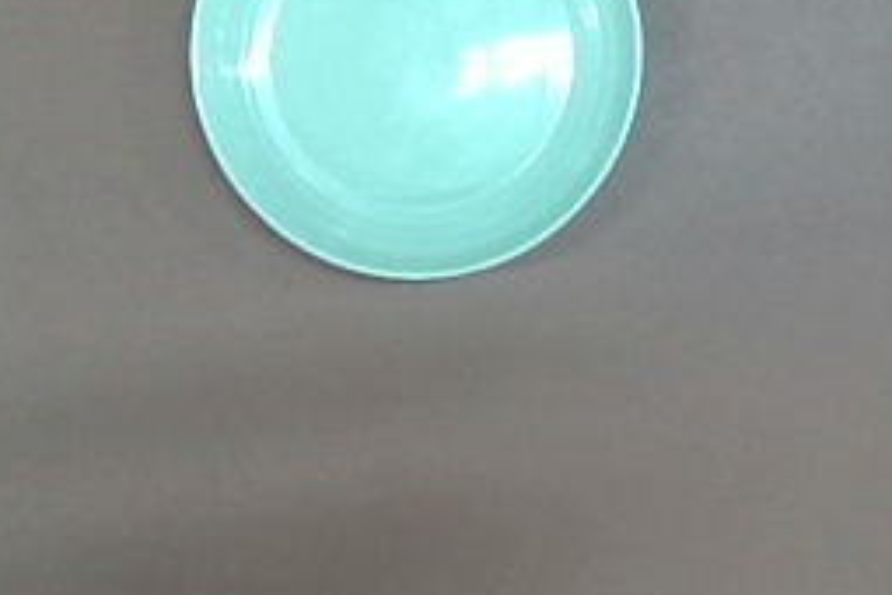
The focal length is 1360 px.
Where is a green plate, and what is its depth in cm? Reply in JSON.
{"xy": [414, 50], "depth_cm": 61.1}
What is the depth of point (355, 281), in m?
0.618
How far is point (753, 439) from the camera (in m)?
0.616
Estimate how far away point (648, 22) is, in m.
0.611
